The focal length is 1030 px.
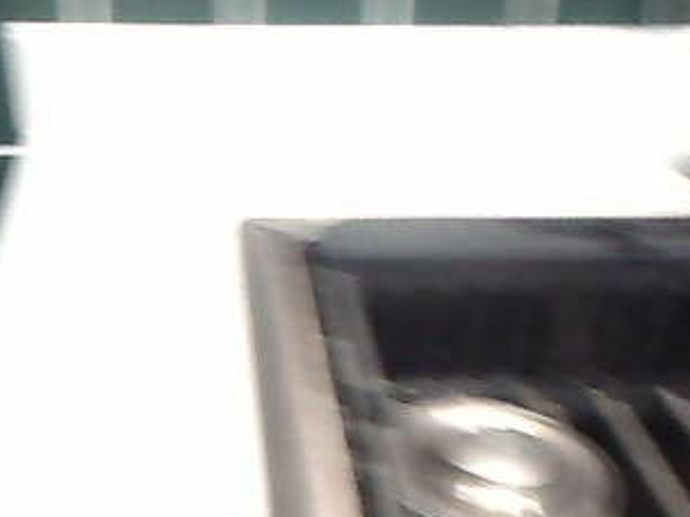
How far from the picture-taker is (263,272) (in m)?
0.404

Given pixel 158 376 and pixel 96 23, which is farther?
pixel 96 23

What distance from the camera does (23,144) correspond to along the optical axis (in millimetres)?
548

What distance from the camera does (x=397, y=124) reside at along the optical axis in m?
0.566

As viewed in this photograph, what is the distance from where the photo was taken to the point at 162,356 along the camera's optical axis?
35.1 cm

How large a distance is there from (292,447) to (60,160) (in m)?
0.276

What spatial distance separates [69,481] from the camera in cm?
28.6

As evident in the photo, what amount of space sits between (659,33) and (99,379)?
38.1 cm

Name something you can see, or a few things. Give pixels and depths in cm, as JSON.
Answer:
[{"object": "round metal drain cover", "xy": [508, 470], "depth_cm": 38.5}]

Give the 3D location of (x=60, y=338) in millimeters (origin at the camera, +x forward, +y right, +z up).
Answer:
(359, -100, -28)

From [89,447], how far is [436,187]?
0.265m

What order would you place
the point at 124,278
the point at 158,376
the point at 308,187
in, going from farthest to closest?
the point at 308,187 → the point at 124,278 → the point at 158,376

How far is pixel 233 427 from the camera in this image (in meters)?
0.313

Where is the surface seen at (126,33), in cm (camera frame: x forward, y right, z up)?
(52.9, -11.1, 11.4)

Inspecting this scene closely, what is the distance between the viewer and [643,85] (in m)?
0.575

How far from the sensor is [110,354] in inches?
13.82

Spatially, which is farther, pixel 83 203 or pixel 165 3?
pixel 165 3

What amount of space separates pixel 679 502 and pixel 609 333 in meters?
0.084
